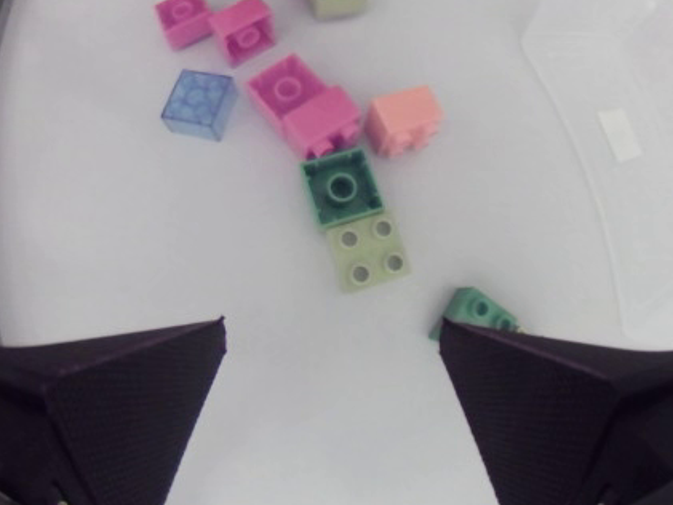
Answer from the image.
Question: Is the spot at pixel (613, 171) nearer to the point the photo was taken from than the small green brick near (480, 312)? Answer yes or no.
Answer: no

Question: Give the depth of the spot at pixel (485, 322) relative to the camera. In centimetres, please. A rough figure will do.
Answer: 17 centimetres

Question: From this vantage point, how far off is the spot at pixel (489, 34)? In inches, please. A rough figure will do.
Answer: 8 inches

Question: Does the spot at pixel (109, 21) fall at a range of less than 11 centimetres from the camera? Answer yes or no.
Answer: no

